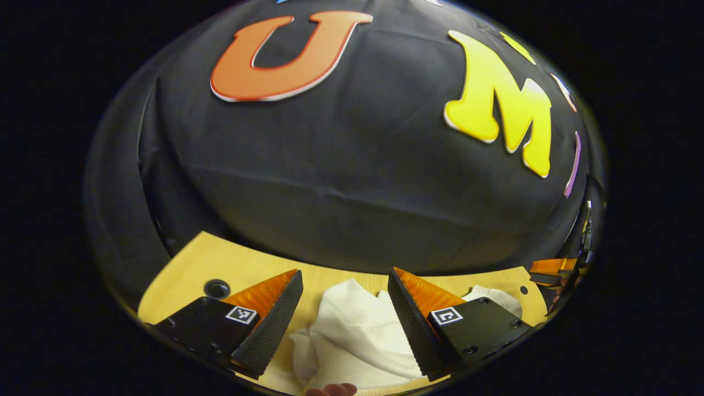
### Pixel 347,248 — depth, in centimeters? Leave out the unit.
33.0

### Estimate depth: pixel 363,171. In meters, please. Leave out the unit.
0.266

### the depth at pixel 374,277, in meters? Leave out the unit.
0.313

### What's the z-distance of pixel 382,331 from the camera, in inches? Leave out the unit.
7.3

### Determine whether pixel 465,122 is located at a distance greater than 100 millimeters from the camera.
yes

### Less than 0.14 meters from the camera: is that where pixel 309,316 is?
no

